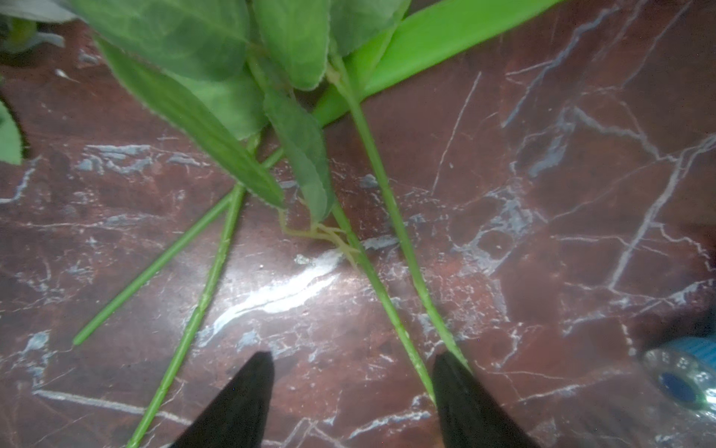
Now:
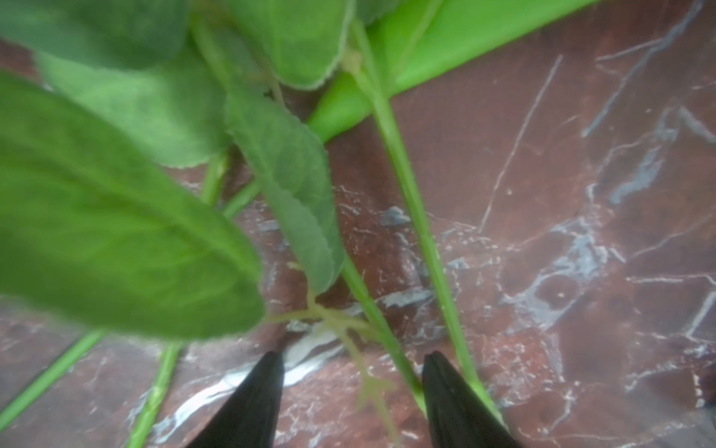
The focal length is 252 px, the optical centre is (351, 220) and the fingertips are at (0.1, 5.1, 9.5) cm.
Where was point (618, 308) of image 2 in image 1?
[547, 260]
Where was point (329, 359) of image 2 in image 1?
[324, 288]
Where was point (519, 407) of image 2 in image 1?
[473, 341]
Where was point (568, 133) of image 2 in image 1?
[491, 124]
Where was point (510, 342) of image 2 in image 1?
[462, 283]
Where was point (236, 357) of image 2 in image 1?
[259, 281]
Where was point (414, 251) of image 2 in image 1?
[384, 207]
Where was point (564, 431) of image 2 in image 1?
[513, 367]
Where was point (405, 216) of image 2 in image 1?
[377, 181]
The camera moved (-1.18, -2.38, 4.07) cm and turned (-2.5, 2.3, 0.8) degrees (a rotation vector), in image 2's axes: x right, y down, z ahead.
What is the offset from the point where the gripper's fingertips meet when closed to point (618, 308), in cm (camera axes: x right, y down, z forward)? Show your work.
In image 1: (547, 260)
Lens distortion: small
Corrected for the turn = (547, 260) rotated by (2.5, -2.3, -0.8) degrees = (531, 245)
Parallax in x = 531 - 618 = -87 px
Pixels from centre = 531 - 351 = 180 px
Depth = (focal length * move right - pixels from centre * move ahead) / parallax = (252 * (-1.18) - 180 * 4.07) / (-87) = (-297.36 - 732.6) / (-87) = -1029.96 / (-87) = 11.8 cm
Right of the camera: about 12.5 cm
Down from the camera: about 3.9 cm
Offset = (right, down, depth) - fingertips = (12.5, 3.9, 11.8) - (0.1, 5.1, 9.5) = (12.4, -1.2, 2.3) cm
Between the fingers? no
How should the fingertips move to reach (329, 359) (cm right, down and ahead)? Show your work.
In image 1: (324, 288)
Lens distortion: small
Corrected for the turn = (324, 288) rotated by (2.5, -2.3, -0.8) degrees = (315, 277)
Parallax in y = 277 - 359 = -82 px
Pixels from centre = 277 - 220 = 57 px
Depth = (focal length * move down - pixels from centre * move ahead) / parallax = (252 * (-2.38) - 57 * 4.07) / (-82) = (-599.76 - 231.99) / (-82) = -831.75 / (-82) = 10.1 cm
Right of the camera: about -0.9 cm
Down from the camera: about 5.2 cm
Offset = (right, down, depth) - fingertips = (-0.9, 5.2, 10.1) - (0.1, 5.1, 9.5) = (-1.0, 0.1, 0.6) cm
Between the fingers? yes
